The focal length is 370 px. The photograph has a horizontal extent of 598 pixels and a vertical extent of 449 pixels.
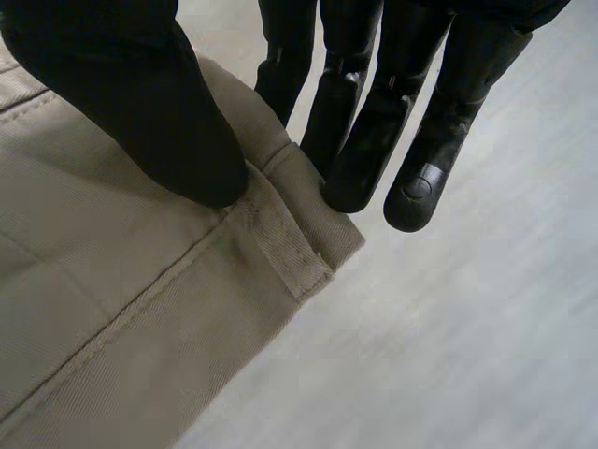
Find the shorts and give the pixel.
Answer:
[122,319]

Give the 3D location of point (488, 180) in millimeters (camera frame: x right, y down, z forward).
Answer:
(349, -75, 664)

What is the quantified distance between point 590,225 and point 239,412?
65.9 centimetres

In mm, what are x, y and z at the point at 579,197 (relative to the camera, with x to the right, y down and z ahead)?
(515, -43, 661)

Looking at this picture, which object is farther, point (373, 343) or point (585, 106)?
point (585, 106)

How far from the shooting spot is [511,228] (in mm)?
627

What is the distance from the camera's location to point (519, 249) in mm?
613

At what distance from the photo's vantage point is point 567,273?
1.971 feet

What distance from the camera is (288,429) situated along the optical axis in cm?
48.4

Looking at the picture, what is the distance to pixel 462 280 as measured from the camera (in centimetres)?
58.3

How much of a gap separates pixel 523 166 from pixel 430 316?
356 millimetres

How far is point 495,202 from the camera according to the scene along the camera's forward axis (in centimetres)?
64.6

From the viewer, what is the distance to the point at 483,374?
0.528 metres

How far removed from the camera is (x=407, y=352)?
1.749 ft

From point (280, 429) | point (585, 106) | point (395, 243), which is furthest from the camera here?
point (585, 106)

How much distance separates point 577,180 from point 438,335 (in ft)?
1.371

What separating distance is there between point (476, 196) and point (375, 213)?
0.189m

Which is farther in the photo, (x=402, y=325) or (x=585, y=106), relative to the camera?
(x=585, y=106)
